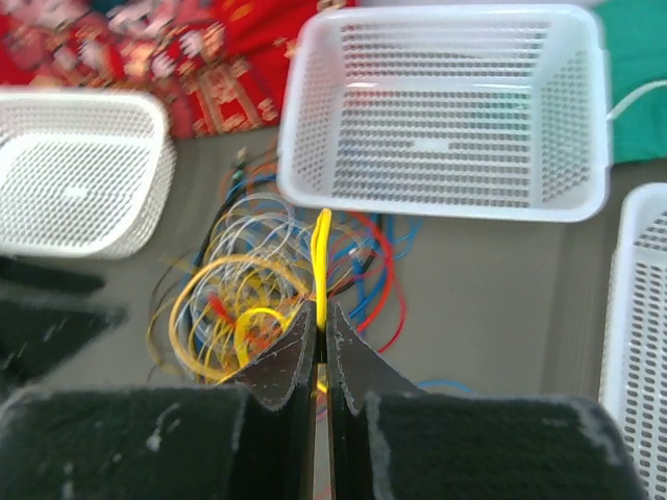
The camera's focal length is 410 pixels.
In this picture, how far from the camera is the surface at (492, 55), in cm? I'd estimate 52.9 cm.
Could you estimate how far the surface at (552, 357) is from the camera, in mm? Approximately 467 mm.
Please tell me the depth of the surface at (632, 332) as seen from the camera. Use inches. It's about 18.1 in away.
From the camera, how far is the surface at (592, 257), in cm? Somewhere near 49.9 cm.
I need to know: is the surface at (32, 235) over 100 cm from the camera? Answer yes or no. No
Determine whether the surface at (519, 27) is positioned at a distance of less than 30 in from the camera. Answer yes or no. Yes
